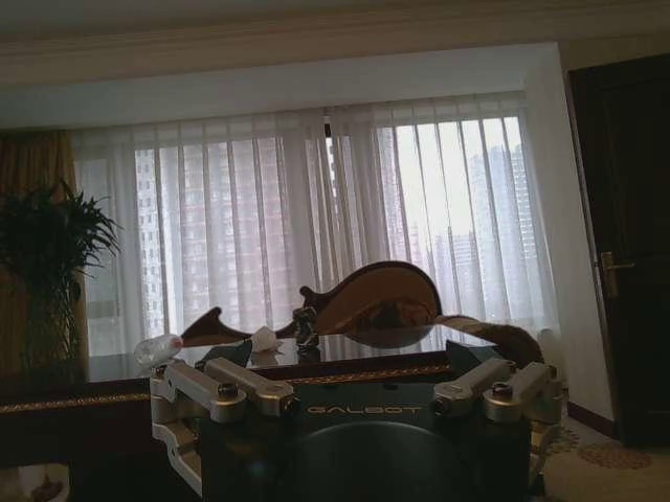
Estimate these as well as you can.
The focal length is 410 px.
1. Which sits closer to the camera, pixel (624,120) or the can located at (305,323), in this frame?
The can located at (305,323).
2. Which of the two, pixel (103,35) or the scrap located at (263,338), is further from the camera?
Pixel (103,35).
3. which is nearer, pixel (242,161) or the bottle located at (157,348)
The bottle located at (157,348).
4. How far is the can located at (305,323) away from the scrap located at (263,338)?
0.11 meters.
